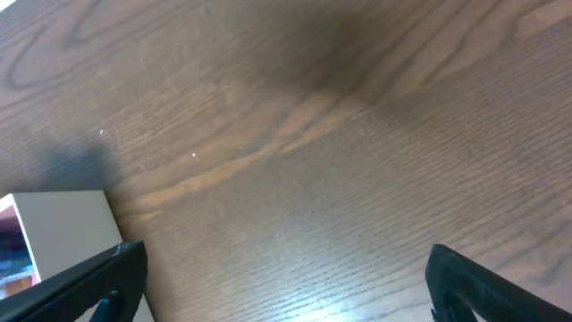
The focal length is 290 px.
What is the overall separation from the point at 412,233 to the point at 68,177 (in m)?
0.377

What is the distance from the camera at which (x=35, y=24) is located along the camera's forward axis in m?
0.368

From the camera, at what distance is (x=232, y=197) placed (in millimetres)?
287

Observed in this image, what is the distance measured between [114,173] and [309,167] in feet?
0.720

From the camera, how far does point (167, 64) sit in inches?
12.45

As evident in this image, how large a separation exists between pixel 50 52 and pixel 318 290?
0.421 metres

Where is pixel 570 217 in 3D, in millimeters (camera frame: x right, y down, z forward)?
(219, 44, 219)

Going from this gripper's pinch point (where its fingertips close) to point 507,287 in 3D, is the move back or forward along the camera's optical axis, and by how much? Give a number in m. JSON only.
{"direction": "back", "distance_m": 0.030}

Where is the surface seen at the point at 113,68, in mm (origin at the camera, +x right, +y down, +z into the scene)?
(-197, -106, 334)

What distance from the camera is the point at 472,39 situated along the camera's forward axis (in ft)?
0.801

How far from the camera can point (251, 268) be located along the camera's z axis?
27.7 centimetres

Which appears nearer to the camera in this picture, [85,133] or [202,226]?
[202,226]

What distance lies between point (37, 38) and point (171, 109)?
225 mm

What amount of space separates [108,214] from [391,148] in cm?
29.8

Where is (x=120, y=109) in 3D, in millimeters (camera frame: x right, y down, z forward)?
(-185, -57, 327)

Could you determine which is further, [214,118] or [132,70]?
[132,70]

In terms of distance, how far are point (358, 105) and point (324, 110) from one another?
3.1 cm

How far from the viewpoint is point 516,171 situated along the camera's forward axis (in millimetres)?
230

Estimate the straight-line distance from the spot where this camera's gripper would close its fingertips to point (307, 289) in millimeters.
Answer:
189

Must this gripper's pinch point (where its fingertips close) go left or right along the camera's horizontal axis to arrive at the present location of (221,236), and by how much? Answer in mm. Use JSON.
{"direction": "left", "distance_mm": 61}

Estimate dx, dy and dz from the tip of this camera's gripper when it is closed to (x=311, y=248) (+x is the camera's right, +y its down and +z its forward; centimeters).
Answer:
(2.6, 4.6, 17.0)

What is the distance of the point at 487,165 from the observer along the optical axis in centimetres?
23.5

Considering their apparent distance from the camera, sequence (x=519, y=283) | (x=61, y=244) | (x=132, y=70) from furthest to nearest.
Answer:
1. (x=132, y=70)
2. (x=61, y=244)
3. (x=519, y=283)

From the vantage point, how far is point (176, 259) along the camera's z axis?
0.297 meters

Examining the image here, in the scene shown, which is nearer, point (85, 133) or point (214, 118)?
point (214, 118)

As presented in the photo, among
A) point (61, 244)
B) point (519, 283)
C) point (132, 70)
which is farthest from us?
point (132, 70)

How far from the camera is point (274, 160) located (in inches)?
10.99
